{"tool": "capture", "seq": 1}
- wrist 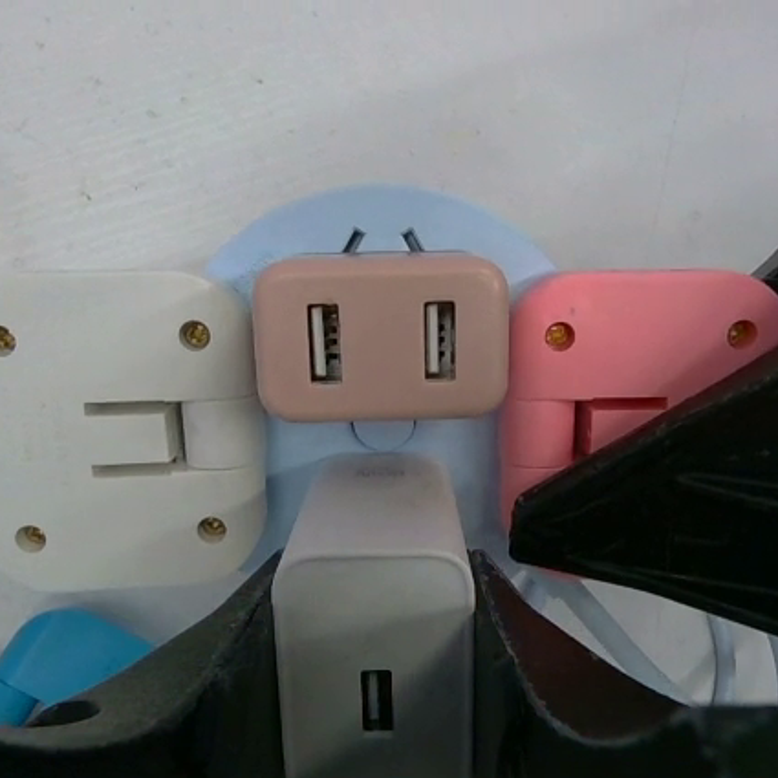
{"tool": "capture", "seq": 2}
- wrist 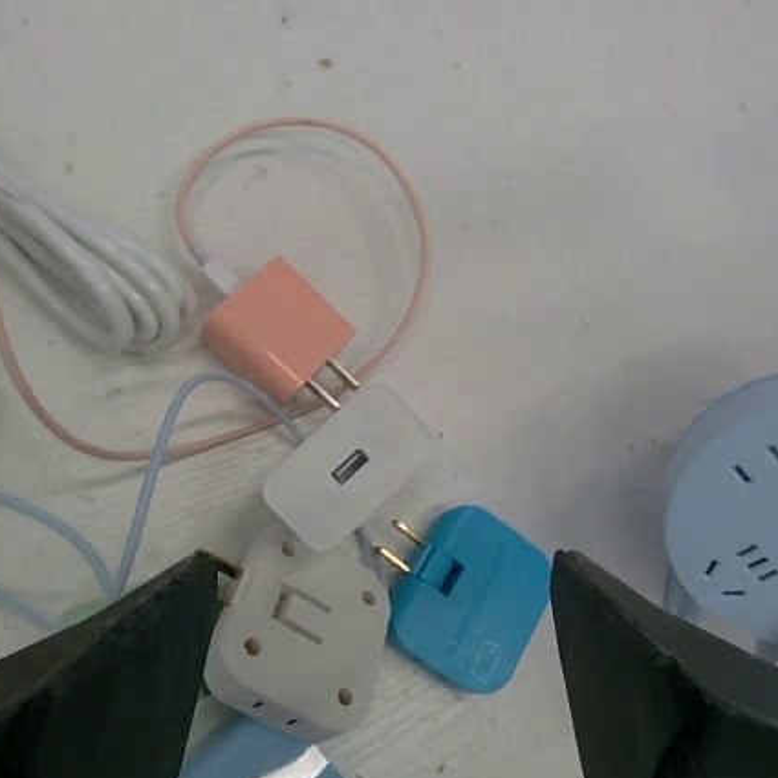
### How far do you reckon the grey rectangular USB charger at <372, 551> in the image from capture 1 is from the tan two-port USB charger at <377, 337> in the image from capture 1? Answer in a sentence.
Taking depth into account, the grey rectangular USB charger at <372, 551> in the image from capture 1 and the tan two-port USB charger at <377, 337> in the image from capture 1 are 34 millimeters apart.

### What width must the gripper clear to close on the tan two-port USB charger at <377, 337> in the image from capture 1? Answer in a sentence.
The real width of the tan two-port USB charger at <377, 337> in the image from capture 1 is roughly 27 millimeters.

